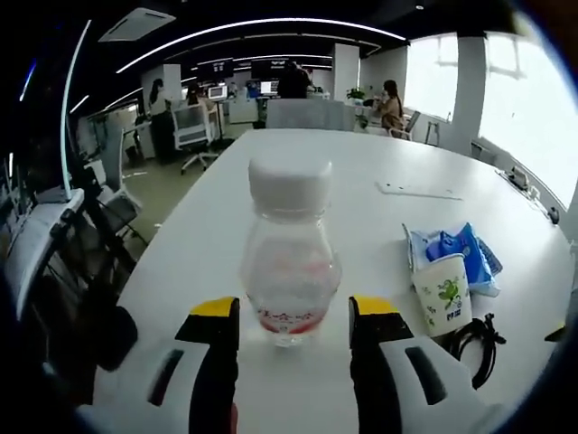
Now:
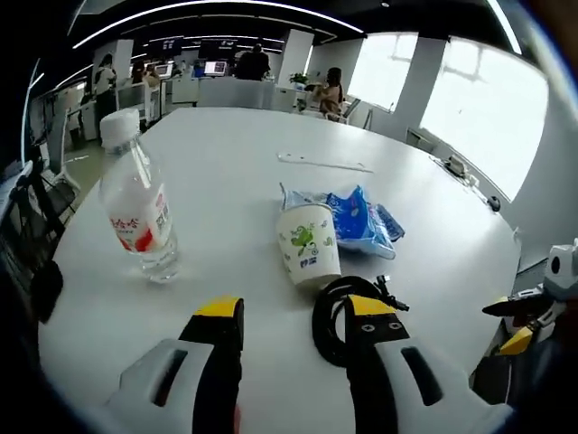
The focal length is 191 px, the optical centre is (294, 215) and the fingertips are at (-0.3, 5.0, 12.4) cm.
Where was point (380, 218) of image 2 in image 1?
[482, 253]
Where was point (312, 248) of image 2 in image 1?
[457, 301]
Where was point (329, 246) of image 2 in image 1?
[467, 297]
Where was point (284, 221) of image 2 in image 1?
[429, 274]
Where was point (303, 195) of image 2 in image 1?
[421, 235]
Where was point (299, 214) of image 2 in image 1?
[444, 268]
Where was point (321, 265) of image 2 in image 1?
[463, 316]
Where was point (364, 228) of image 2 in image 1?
[478, 269]
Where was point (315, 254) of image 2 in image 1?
[459, 306]
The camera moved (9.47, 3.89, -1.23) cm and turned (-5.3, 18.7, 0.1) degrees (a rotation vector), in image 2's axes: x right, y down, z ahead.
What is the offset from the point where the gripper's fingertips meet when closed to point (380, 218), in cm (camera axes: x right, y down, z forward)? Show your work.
In image 1: (482, 253)
Lens distortion: too large to triangulate
Depth by eye ≈ 32.1 cm
Right of the camera ≈ 15.6 cm
Down from the camera ≈ 0.6 cm
From the fingertips = (right, down, depth) − fingertips = (15.6, 0.6, 32.1) − (-0.3, 5.0, 12.4) = (15.9, -4.4, 19.7) cm
If I closed now, would that point be between the fingertips? no
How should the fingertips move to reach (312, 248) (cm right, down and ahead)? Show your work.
In image 1: (457, 301)
Lens distortion: too large to triangulate
Depth by eye ≈ 18.7 cm
Right of the camera = (x − centre x) × depth / focal length = (312 − 294) × 18.7 / 191 = 1.8 cm
Down from the camera = (y − centre y) × depth / focal length = (248 − 215) × 18.7 / 191 = 3.2 cm
From the fingertips = (right, down, depth) − fingertips = (1.8, 3.2, 18.7) − (-0.3, 5.0, 12.4) = (2.1, -1.8, 6.3) cm
If I closed now, would that point be between the fingertips? no
